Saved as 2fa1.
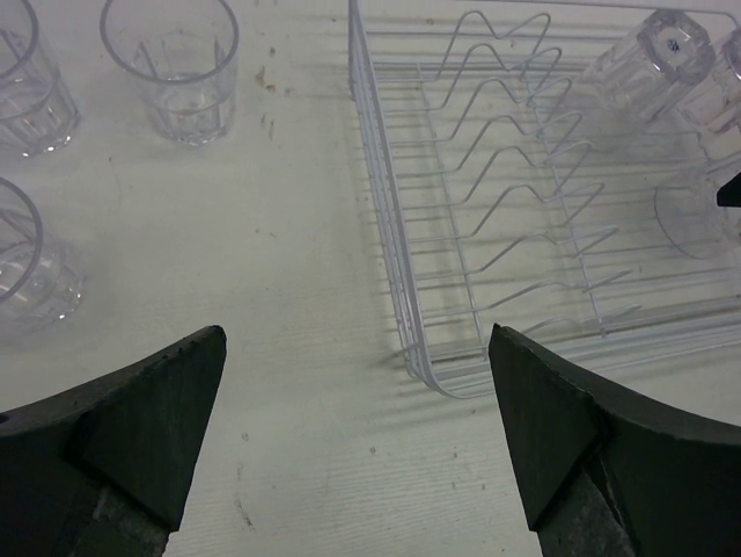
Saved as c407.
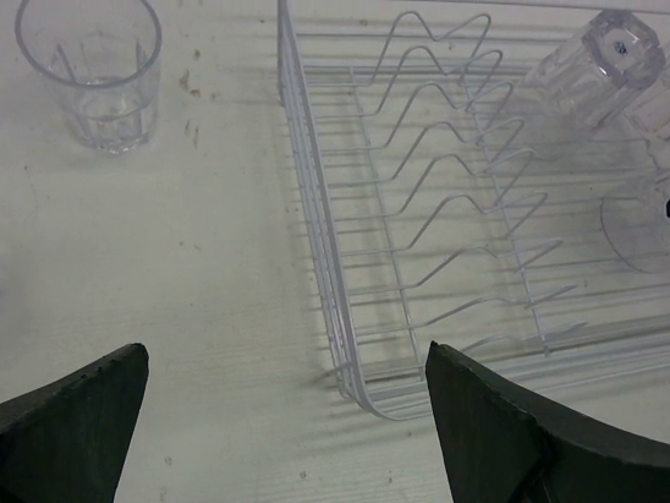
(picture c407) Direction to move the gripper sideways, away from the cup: right.
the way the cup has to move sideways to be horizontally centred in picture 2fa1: right.
